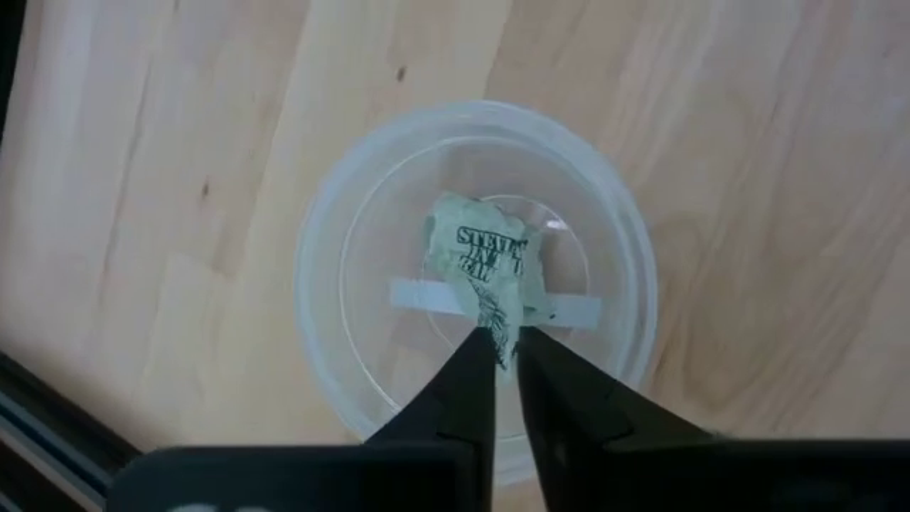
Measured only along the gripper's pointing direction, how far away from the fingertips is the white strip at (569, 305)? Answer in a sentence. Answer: Depth-wise, along the approach, the white strip at (569, 305) lies in front of the fingers by 5.6 cm.
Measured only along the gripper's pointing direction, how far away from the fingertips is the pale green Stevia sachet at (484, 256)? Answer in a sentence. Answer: Depth-wise, along the approach, the pale green Stevia sachet at (484, 256) lies in front of the fingers by 5.6 cm.
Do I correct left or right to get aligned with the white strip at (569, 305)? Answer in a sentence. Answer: To center on the white strip at (569, 305), the arm must translate right.
